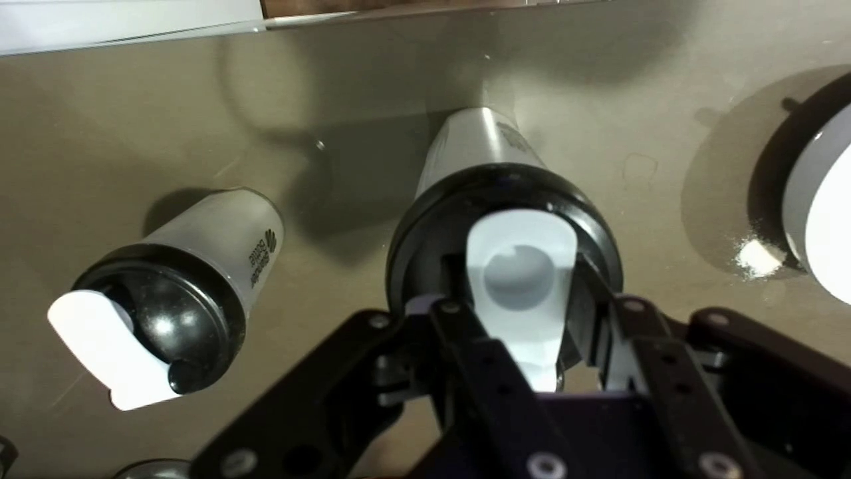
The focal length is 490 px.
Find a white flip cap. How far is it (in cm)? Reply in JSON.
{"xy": [90, 321], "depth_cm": 24.1}
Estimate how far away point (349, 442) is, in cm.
10.5
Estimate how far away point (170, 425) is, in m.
0.52
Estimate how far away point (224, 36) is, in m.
0.34
